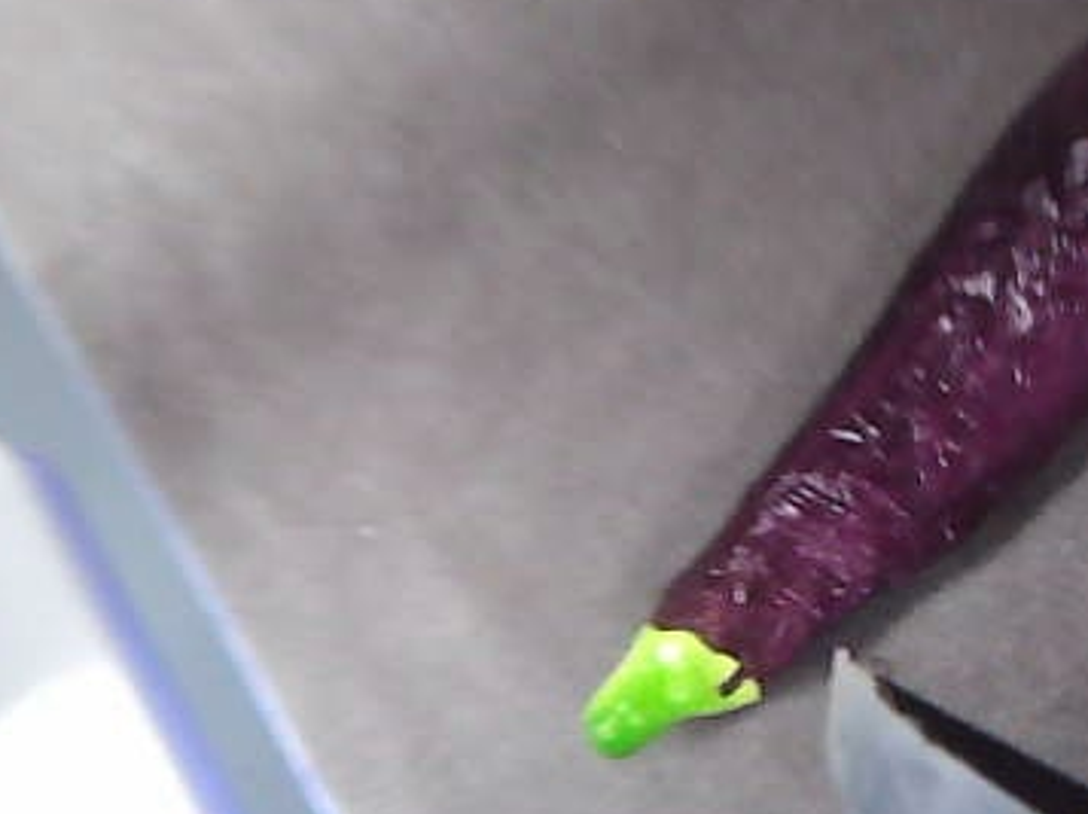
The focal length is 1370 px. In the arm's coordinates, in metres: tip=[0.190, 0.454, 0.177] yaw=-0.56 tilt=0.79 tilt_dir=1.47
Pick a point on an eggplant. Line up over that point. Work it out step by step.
Eggplant: pixel (1080, 236)
Where the gripper would land: (691, 805)
Gap right in the image ≈ 0.078 m
Gap up in the image ≈ 0.092 m
Image right, in the arm's axes = (cos(yaw), sin(yaw)) = (cos(-0.56), sin(-0.56)) = (0.847, -0.531)
Image up, in the arm's axes = (-sin(yaw), cos(yaw)) = (0.531, 0.847)
Move = gap right · image right + gap up · image up = 0.078 · (0.847, -0.531) + 0.092 · (0.531, 0.847) = (0.115, 0.037) m
New position = tip + move = (0.190, 0.454) + (0.115, 0.037) = (0.305, 0.491) m
Length of the move = √(0.115² + 0.037²) = 0.121 m
Lined up before moving (within 0.02 m)? 0.121 ≥ 0.02, so no
